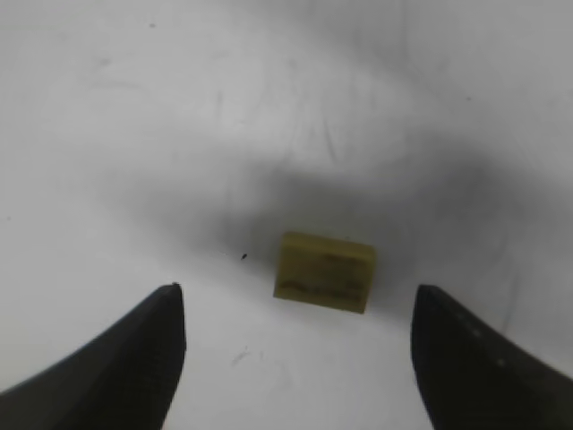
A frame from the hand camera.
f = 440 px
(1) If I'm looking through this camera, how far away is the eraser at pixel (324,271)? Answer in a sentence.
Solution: The depth of the eraser at pixel (324,271) is 0.145 metres.
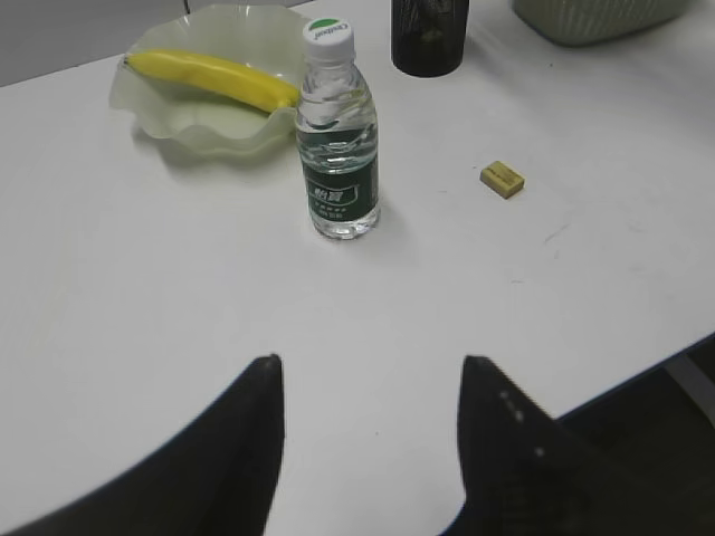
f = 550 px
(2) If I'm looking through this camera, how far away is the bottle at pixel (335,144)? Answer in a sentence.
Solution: The depth of the bottle at pixel (335,144) is 0.372 metres.
